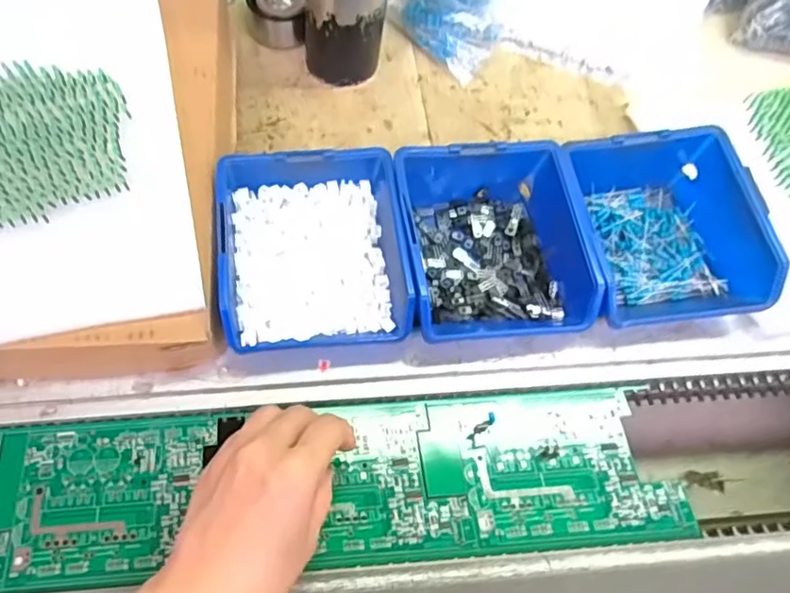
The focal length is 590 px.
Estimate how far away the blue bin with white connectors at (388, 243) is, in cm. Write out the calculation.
Opposite edges: (315, 150), (315, 347)
Actual span ≈ 13.1 cm
Apparent span = 347 − 150 = 197 px
Distance from the camera = focal length × actual span / apparent span = 590 × 13.1 / 197 = 39.2 cm
